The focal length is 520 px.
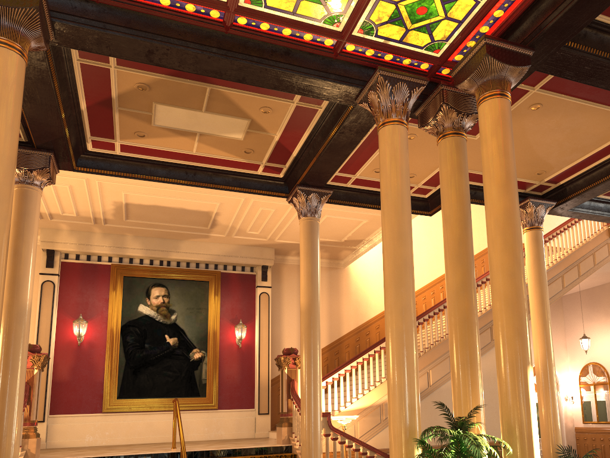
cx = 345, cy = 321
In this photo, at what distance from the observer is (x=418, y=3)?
17.5 feet

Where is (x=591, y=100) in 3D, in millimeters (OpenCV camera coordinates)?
(3364, -3063, 7189)

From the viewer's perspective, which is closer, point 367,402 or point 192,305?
point 367,402

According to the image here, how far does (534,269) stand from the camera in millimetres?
9676

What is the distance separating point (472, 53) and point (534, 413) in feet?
12.7

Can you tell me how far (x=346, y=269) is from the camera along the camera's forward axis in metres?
14.8

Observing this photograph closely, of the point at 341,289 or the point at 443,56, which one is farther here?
the point at 341,289

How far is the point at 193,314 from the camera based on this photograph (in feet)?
41.7

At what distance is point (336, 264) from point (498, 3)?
9617 mm

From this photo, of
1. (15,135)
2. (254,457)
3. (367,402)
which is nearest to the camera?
(15,135)

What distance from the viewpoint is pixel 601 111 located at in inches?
294

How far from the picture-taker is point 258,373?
42.6ft

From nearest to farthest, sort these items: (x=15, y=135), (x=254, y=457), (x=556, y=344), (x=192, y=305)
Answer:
(x=15, y=135) → (x=254, y=457) → (x=192, y=305) → (x=556, y=344)

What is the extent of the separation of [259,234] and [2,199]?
8.04 metres

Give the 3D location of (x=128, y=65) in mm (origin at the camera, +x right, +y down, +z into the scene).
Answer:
(-2620, -3032, 6140)

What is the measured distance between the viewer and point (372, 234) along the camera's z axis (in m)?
12.6

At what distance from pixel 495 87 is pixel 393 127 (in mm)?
1173

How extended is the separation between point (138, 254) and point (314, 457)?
698 centimetres

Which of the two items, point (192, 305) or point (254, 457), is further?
point (192, 305)

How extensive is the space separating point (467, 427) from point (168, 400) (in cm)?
903

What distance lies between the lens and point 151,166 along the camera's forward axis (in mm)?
8433

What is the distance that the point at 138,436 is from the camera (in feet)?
38.7

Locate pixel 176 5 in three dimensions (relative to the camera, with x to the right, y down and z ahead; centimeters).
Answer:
(-176, -320, 525)
